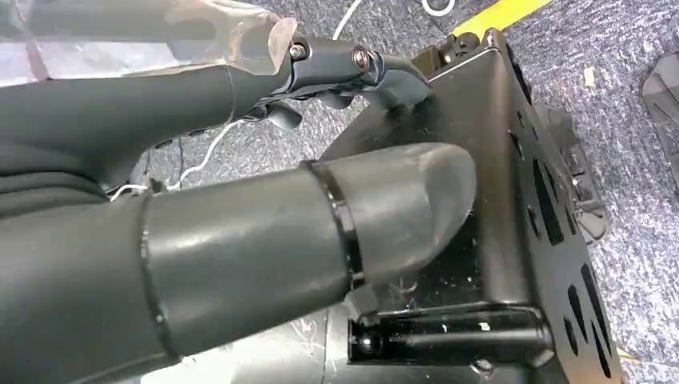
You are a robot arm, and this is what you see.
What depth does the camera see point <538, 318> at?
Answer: 3.2in.
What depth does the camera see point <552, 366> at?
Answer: 3.1in.
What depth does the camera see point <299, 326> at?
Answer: 4.5in.
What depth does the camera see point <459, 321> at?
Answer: 3.5in.
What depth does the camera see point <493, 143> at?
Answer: 4.3in.
